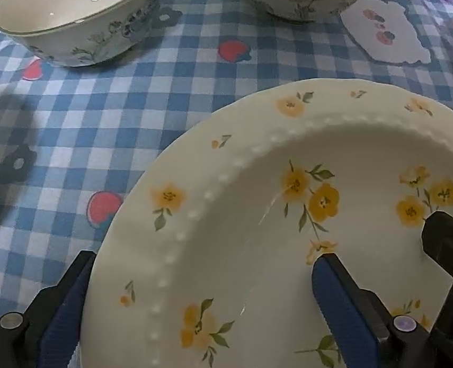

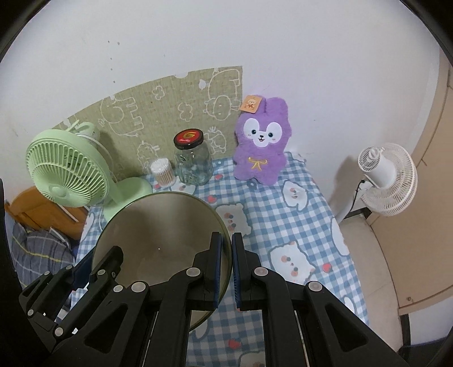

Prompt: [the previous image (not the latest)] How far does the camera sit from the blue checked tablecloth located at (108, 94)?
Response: 209 millimetres

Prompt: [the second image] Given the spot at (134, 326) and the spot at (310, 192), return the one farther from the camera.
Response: the spot at (310, 192)

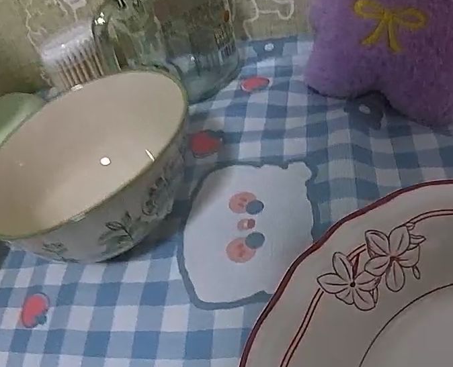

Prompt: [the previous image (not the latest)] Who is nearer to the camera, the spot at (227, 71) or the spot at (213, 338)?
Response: the spot at (213, 338)

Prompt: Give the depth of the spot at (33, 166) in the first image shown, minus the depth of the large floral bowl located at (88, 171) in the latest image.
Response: -62 millimetres

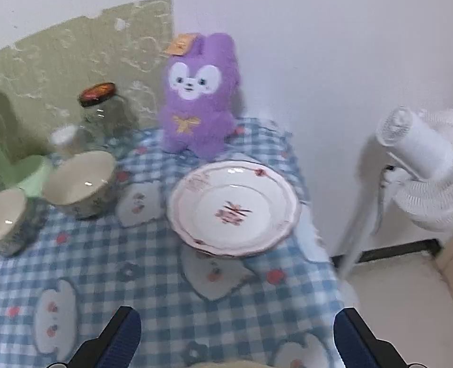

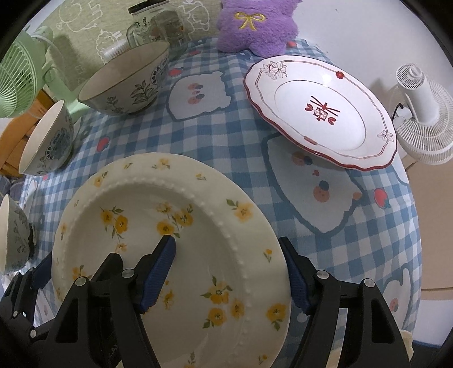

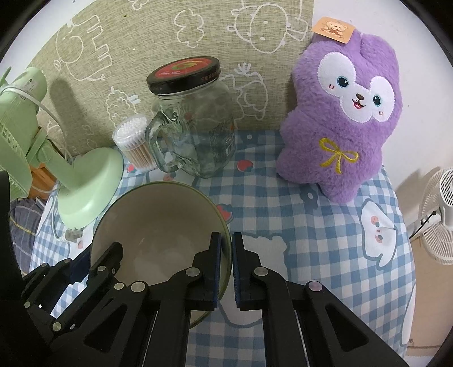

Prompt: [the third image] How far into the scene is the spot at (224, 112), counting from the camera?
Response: 309 millimetres

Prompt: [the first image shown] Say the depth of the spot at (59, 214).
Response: 174 millimetres

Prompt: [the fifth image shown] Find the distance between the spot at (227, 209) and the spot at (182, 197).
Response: 31 millimetres

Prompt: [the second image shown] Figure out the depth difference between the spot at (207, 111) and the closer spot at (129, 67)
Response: 132 millimetres

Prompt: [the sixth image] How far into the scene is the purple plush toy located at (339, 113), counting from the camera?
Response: 123 millimetres

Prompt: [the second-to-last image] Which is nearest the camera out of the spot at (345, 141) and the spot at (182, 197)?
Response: the spot at (182, 197)

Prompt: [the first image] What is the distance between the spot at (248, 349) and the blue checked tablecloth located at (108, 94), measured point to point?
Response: 182 millimetres

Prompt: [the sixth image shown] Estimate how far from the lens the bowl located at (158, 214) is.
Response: 156 millimetres

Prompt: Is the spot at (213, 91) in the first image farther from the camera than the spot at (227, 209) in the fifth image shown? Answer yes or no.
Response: yes

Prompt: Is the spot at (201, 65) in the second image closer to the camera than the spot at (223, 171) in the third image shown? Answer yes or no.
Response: no

